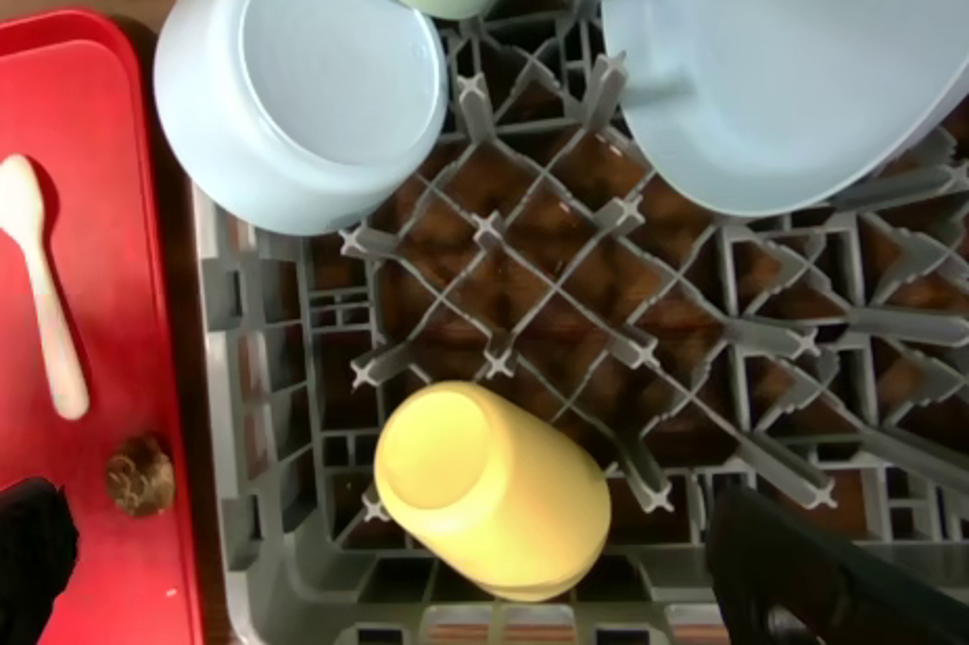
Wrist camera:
Based on the photo, the length of the cup at (487,489) is estimated at 9.7 cm.
The width of the cup at (487,489) is 6.3 cm.
Seen from the camera, the cup at (487,489) lies at a depth of 23.0 cm.
